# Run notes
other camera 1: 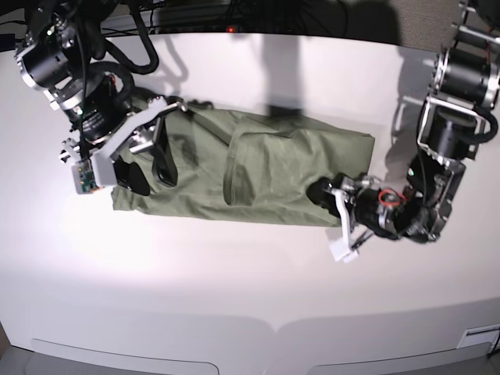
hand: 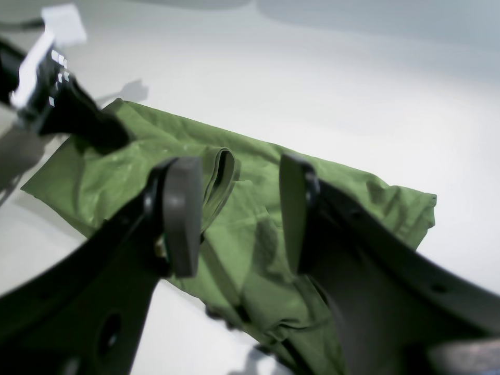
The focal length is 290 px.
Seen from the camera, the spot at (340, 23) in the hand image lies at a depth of seventeen inches.
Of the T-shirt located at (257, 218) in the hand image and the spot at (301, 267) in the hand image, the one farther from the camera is the T-shirt located at (257, 218) in the hand image.
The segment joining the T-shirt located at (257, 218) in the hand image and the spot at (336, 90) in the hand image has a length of eight inches.
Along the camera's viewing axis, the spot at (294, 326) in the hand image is ten inches out.
